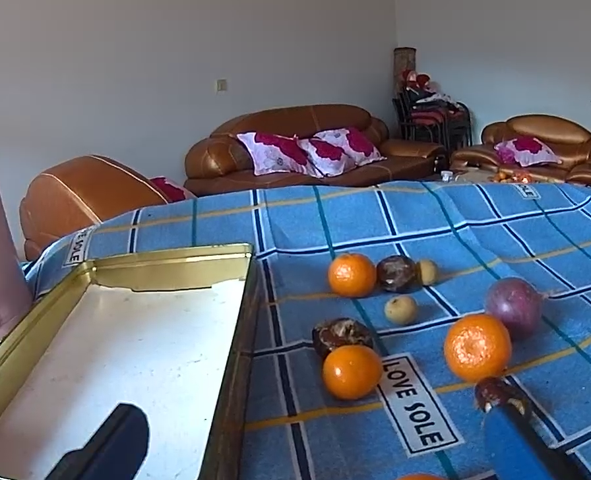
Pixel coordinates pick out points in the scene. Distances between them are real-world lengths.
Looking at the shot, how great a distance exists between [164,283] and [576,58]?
4.414m

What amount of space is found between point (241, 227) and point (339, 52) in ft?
12.243

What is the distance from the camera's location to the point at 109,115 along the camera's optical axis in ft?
7.681

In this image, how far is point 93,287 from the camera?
40.5cm

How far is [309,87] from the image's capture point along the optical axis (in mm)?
3498

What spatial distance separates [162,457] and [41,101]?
2522mm

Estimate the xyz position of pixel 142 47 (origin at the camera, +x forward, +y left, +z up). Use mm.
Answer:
(2388, 1034, 1331)

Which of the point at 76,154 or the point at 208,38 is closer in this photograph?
the point at 76,154

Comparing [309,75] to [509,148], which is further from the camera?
[309,75]

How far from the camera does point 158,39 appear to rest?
8.045ft

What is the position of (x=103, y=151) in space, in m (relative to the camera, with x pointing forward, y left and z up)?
(2.361, 1.236, 0.596)

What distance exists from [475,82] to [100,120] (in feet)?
11.936

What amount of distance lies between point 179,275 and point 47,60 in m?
2.389

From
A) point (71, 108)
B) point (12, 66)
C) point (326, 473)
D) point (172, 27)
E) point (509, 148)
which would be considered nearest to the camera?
point (326, 473)

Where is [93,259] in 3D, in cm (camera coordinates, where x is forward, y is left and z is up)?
(40.2, 22.0, -1.6)

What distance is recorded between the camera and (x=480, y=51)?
3.703 meters

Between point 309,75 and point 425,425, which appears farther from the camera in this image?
point 309,75

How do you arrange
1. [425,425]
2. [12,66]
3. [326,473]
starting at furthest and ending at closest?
1. [12,66]
2. [425,425]
3. [326,473]

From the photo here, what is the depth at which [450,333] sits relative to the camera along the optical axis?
257mm

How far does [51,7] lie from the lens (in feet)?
6.086

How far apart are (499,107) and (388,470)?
174.18 inches

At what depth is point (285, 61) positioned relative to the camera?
3.269 metres

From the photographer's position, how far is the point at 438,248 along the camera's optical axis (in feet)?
1.479
